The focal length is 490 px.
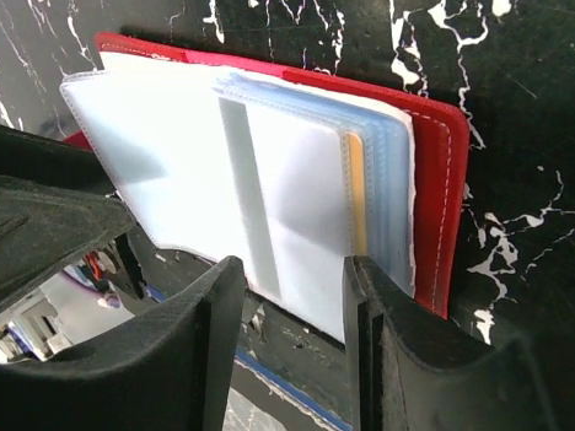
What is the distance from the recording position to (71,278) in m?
0.492

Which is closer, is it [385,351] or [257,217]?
[385,351]

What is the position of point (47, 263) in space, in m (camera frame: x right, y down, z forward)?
(-0.086, 0.017, 0.179)

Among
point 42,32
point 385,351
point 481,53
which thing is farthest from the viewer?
point 42,32

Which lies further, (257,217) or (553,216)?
(257,217)

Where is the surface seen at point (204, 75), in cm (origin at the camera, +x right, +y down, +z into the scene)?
(-2.7, -4.6, 15.9)

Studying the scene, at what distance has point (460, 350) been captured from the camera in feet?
0.235

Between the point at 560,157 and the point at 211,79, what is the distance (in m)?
0.105

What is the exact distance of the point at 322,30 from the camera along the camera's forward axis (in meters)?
0.128

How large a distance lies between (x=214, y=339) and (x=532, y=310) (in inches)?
3.41

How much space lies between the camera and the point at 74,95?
7.11 inches

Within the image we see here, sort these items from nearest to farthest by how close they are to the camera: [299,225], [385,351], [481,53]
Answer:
[385,351] < [481,53] < [299,225]

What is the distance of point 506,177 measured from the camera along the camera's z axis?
4.46 inches

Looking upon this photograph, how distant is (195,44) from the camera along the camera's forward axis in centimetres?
16.7

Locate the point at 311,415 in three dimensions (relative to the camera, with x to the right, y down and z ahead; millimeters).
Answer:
(14, 113, 272)

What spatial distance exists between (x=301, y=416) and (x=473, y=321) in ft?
0.557

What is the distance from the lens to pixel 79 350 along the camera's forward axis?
0.255 feet

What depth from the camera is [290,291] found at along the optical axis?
0.618ft

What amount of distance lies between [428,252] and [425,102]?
44 millimetres

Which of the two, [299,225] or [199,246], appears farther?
[199,246]

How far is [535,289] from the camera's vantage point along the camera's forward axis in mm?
125

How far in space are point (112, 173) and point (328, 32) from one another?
0.120 meters
